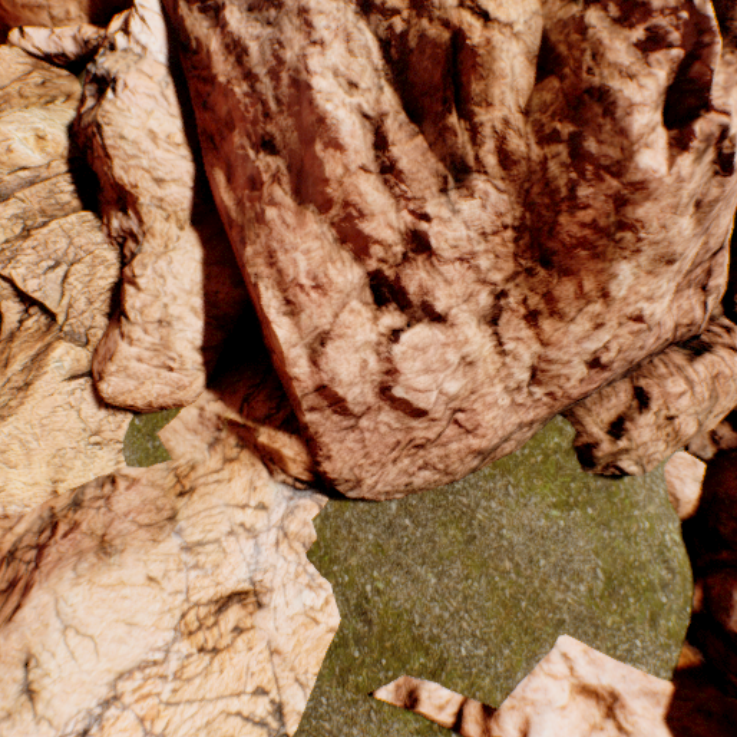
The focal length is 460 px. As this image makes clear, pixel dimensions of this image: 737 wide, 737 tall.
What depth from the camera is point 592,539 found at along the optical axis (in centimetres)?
615

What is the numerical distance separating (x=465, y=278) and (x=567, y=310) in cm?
120

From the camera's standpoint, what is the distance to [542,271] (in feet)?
15.6

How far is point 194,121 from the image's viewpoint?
6292mm

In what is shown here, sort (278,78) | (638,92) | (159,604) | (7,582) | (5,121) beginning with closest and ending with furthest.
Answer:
(638,92)
(278,78)
(159,604)
(7,582)
(5,121)

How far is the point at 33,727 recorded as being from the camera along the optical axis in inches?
183

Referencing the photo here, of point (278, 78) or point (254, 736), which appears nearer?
point (278, 78)

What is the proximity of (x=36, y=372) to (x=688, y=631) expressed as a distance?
9791 mm

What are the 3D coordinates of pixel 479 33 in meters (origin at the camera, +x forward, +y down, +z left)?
(4.17, -3.06, -1.02)

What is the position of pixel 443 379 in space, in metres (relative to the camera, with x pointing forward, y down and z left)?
(5.35, 0.13, -0.89)

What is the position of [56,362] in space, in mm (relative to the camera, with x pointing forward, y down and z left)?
(6746, -88, 4423)

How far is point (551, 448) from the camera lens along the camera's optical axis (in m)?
6.31

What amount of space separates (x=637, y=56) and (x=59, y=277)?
24.8 ft

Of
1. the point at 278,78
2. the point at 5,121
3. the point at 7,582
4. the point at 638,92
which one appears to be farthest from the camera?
the point at 5,121

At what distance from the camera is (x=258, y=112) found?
532 cm

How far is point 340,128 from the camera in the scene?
4706mm

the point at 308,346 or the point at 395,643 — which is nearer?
the point at 308,346

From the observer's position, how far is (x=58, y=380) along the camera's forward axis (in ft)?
22.2

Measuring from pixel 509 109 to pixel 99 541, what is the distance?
699 centimetres

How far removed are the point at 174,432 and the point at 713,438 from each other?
26.4 feet

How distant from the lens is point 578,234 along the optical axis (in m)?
4.39

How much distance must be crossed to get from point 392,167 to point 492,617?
5.78 m

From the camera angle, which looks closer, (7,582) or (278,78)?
(278,78)
